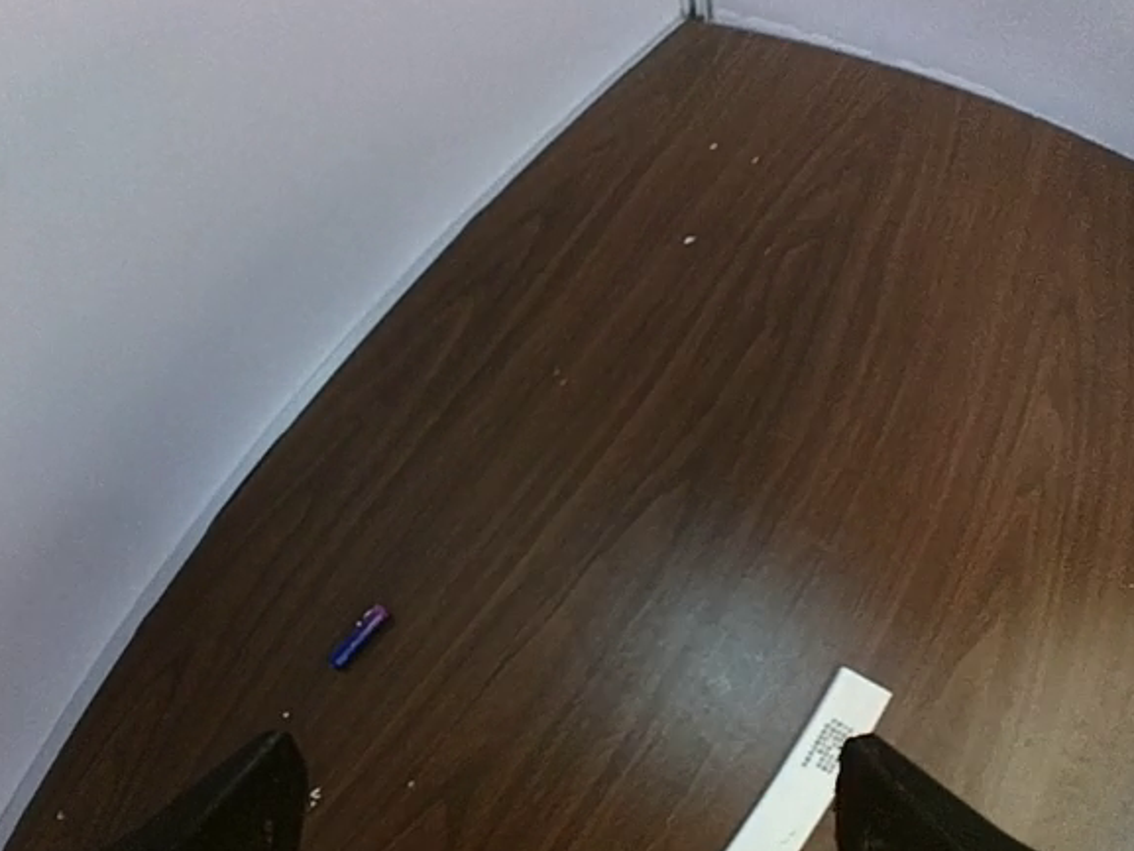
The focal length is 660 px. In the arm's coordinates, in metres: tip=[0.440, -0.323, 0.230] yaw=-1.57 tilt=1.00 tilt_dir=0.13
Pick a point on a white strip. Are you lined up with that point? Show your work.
White strip: at (769, 840)
Spot straight below the gripper: (659, 796)
Offset right in the image ≈ 0.050 m
Offset up in the image ≈ -0.024 m
Image right, in the arm's axes = (cos(yaw), sin(yaw)) = (cos(-1.57), sin(-1.57)) = (0.001, -1.000)
Image up, in the arm's axes = (-sin(yaw), cos(yaw)) = (1.000, 0.001)
Move = offset right × image right + offset up × image up = 0.050 × (0.001, -1.000) + (-0.024) × (1.000, 0.001) = (-0.024, -0.050) m
Target = tip + move = (0.440, -0.323) + (-0.024, -0.050) = (0.416, -0.373) m
Length of the move = √((-0.024)² + (-0.050)²) = 0.055 m
Lined up (within 0.02 m)? 0.055 ≥ 0.02, so no
